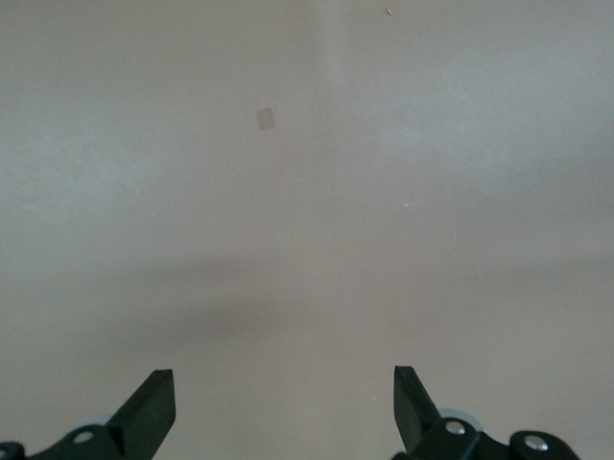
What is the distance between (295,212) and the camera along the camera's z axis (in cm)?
56.9

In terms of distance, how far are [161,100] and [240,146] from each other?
0.442ft

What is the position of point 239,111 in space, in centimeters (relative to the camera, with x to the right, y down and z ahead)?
(-10.5, -18.2, 55.0)

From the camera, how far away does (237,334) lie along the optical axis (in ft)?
1.956

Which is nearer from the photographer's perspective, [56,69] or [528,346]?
[56,69]

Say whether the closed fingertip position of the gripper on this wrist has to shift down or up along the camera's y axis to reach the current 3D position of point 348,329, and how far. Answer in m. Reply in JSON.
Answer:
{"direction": "down", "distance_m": 0.089}

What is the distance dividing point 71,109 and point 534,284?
0.758 m

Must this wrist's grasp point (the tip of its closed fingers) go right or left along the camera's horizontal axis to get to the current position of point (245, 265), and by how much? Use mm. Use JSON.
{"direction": "left", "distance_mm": 91}

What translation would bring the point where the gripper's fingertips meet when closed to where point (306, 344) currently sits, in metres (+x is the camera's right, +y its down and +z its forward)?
(0.005, 0.115, 0.432)

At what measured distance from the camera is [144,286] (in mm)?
588

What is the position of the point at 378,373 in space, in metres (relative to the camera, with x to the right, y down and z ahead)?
(0.111, 0.225, 0.600)

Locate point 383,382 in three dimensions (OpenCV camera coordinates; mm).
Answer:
(119, 242, 602)

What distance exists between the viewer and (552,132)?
1.790 ft

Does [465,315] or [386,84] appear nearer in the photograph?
[386,84]

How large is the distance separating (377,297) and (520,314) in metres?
0.228

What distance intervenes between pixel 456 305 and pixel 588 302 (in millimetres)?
207

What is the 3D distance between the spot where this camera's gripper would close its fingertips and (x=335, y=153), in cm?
43.5

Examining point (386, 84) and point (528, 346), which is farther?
point (528, 346)

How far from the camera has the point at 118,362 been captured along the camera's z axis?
606 mm

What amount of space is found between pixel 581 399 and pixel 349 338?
391 millimetres

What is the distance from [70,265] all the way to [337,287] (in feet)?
1.392

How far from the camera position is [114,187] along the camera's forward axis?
1.864ft

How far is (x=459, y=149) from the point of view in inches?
21.72

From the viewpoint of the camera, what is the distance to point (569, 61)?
53.2 centimetres

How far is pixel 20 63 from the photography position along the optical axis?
546mm
